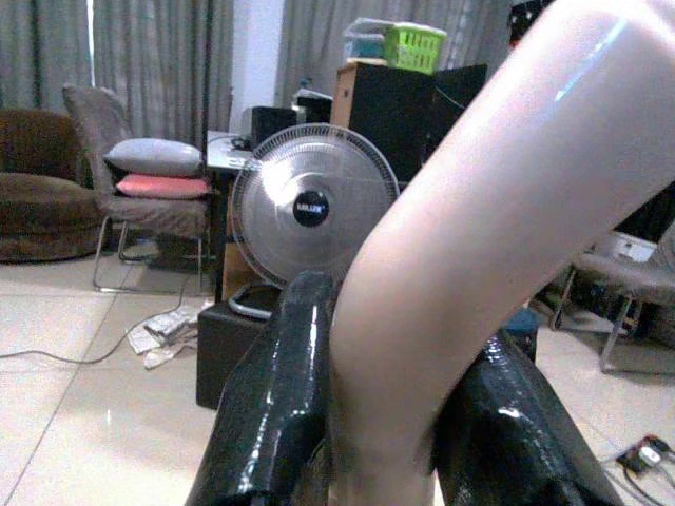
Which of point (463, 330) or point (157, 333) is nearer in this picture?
point (463, 330)

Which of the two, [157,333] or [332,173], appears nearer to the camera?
[332,173]

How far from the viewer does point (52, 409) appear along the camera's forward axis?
1124mm

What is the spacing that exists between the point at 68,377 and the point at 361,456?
1462mm

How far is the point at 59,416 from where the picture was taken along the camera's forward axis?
110.3 centimetres

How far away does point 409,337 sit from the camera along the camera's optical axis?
5.9 centimetres

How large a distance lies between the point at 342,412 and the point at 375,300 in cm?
1.9

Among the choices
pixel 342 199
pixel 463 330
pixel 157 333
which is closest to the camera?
pixel 463 330

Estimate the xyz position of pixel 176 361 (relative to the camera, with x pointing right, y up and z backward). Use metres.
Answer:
(-0.525, -0.370, -1.387)

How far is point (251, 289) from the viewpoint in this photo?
1.236m

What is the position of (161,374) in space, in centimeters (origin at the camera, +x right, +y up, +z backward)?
(-54.4, -39.3, -131.5)

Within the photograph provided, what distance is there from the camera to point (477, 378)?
0.198ft

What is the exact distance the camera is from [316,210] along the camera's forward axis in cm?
104.7

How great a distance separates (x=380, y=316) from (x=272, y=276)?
1053mm

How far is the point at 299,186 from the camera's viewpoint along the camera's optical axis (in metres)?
1.080

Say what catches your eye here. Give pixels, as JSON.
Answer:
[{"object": "dustpan handle", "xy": [495, 231]}]

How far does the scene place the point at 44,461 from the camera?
0.975 m

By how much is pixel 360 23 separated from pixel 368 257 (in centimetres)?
135.8
